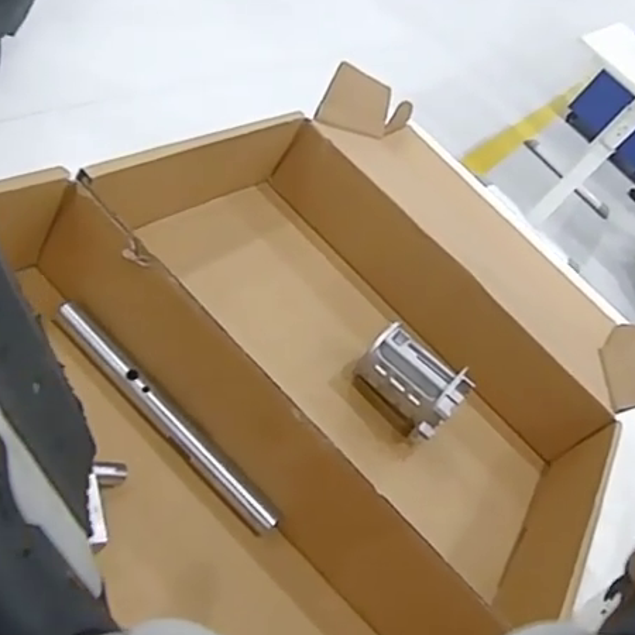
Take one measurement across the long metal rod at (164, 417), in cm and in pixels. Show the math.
True size ≈ 15.1 cm
Opposite edges: (58, 309), (274, 529)
Size in the image = √((274 − 58)² + (529 − 309)²) = 308 px
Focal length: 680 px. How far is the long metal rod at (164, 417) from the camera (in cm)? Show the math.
Depth = focal length × true size ÷ size in the image = 680 × 15.1 ÷ 308 = 33.3 cm
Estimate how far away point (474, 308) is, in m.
0.487
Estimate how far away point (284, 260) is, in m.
0.481
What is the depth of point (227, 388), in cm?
32.2
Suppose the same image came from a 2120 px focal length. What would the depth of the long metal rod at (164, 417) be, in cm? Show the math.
Depth = focal length × true size ÷ size in the image = 2120 × 15.1 ÷ 308 = 103.9 cm
